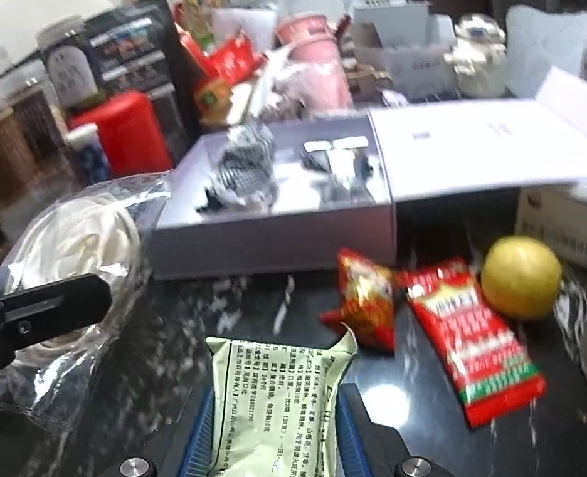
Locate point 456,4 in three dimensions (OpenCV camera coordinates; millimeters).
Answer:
(1589, -2333, 3034)

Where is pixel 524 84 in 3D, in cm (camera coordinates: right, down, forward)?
(49.9, -35.0, 68.6)

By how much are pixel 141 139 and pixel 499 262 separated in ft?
1.208

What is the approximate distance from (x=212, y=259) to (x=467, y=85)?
596 mm

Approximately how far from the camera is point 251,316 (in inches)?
11.51

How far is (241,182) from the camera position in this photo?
14.62 inches

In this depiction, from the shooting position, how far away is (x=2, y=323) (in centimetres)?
8.8

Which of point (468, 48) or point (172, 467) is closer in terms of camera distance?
point (172, 467)

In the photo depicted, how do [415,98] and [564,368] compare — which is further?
[415,98]

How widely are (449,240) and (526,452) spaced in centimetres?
20.0

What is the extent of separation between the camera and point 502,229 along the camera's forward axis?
0.328 metres

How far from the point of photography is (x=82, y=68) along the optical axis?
352 millimetres

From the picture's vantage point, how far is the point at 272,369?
115mm

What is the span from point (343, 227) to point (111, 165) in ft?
0.854

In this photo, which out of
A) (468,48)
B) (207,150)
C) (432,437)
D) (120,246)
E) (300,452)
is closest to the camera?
(300,452)

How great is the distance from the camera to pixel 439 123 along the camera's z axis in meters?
0.380

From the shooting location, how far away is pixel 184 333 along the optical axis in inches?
11.38
